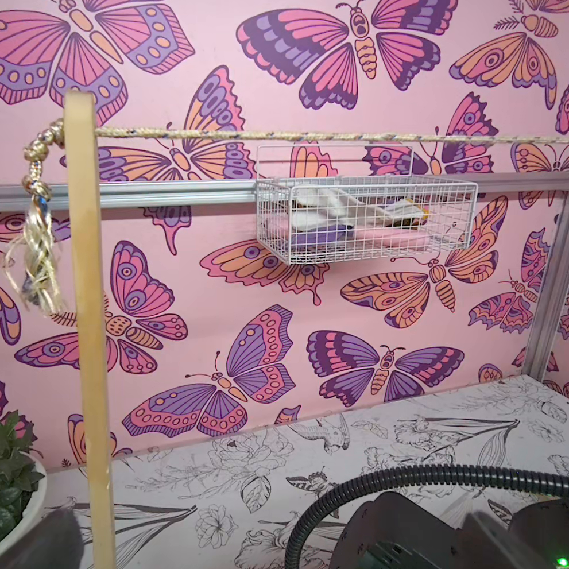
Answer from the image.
**Is the post at 91,335 positioned less than 19 centimetres from the arm's fingertips?
A. No B. Yes**
B. Yes

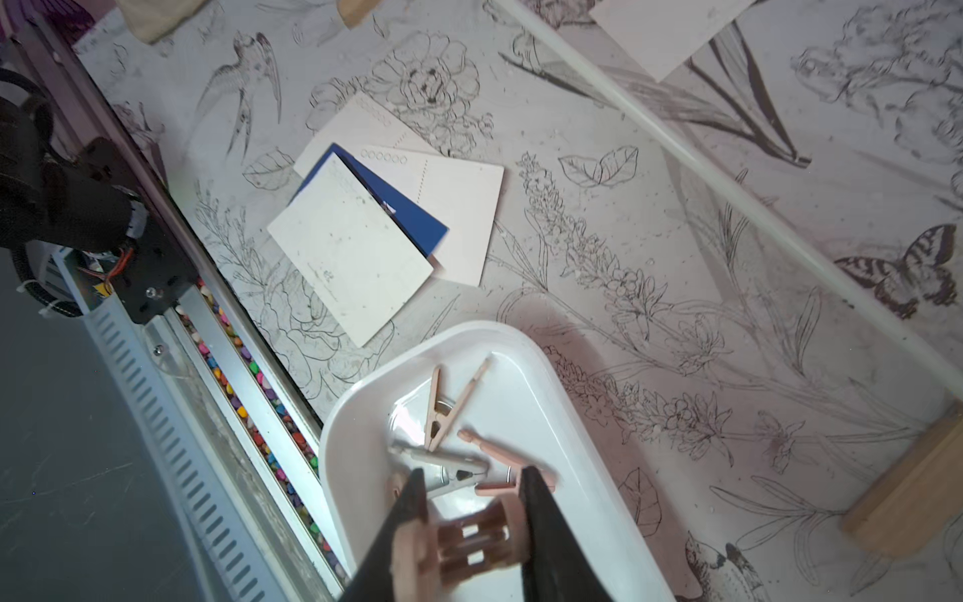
**Is the white tray at 344,443 positioned less than 8 centimetres from the arm's fingertips?
A. No B. Yes**
A. No

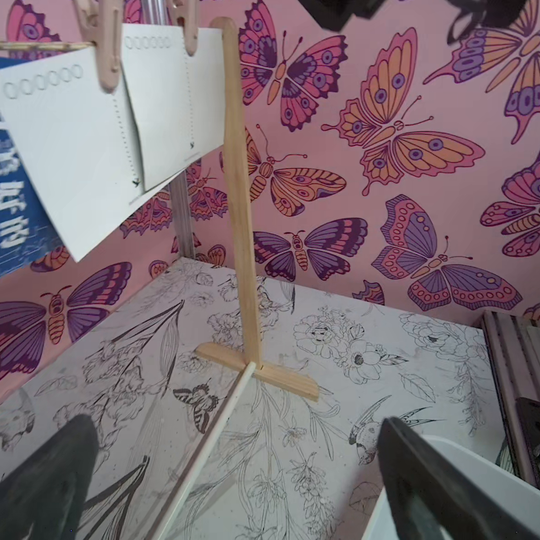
**Is the wooden post at 239,181 positioned less than 70 centimetres from the arm's fingertips?
A. Yes B. No**
A. Yes

